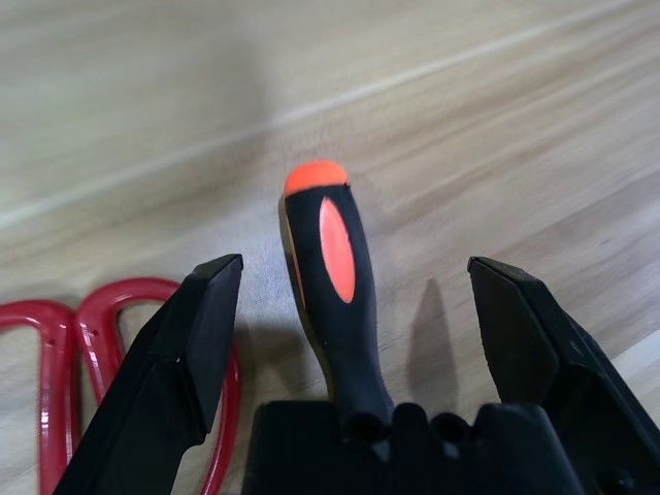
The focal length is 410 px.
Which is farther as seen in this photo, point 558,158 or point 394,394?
point 558,158

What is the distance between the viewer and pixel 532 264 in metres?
0.155

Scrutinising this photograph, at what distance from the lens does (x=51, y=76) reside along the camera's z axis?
140 millimetres

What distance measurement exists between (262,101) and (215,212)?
4.6cm

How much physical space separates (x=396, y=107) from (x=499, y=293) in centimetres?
8.7

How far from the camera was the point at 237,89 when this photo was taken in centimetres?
15.0

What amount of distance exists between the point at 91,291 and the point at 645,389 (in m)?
0.201

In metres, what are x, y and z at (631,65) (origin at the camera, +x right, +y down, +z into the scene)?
(0.138, -0.082, 0.181)

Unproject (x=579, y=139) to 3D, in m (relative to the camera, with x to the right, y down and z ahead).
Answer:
(0.107, -0.045, 0.169)

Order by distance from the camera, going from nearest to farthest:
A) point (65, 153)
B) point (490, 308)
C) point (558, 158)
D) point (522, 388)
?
point (522, 388), point (490, 308), point (65, 153), point (558, 158)

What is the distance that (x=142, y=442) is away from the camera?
0.070 meters

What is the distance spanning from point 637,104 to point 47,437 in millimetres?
255

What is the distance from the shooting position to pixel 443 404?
0.458ft

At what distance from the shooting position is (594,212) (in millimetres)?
163

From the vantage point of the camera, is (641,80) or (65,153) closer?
(65,153)

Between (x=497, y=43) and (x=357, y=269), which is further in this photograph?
(x=497, y=43)

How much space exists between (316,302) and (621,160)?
148 mm

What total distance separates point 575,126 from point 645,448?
0.482ft

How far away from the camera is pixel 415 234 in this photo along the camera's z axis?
0.490ft

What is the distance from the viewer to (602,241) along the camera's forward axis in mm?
161

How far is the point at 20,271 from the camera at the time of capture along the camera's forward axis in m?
0.127

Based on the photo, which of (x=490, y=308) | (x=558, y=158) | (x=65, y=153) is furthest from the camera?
(x=558, y=158)

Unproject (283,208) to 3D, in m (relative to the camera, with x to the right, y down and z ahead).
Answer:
(-0.015, -0.013, 0.144)
